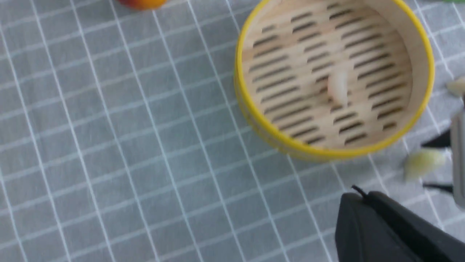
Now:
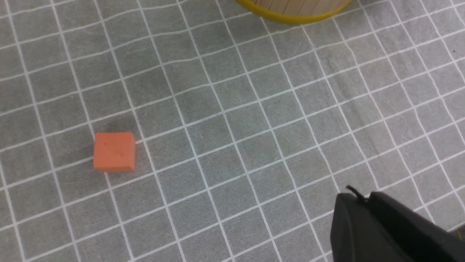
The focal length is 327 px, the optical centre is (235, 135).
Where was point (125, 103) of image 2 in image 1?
[150, 256]
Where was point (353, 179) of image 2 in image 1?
out of view
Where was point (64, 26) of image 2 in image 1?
[91, 173]
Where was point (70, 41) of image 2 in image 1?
[97, 190]
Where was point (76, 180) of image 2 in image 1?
out of view
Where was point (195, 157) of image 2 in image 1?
out of view
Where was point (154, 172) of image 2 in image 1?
out of view
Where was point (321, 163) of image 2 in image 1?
out of view
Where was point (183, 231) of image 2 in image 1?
out of view
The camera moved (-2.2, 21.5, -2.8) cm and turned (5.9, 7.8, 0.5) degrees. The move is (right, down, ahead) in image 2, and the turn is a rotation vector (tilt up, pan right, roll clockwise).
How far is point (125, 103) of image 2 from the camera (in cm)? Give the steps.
Same point in image 1: (150, 256)
Lens distortion: small
With the camera's turn undone = (150, 256) rotated by (-5.9, -7.8, -0.5) degrees = (96, 304)
Parallax in y = 304 - 103 = 201 px
Pixels from centre = 304 - 135 = 169 px
Depth = (focal length × move down - pixels from centre × move ahead) / parallax = (327 × 21.5 - 169 × (-2.8)) / 201 = (7030.5 - (-473.2)) / 201 = 7503.7 / 201 = 37.3 cm
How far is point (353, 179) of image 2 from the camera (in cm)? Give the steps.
Same point in image 1: out of view, so can't triangulate
Depth by eye ≈ 40.0 cm
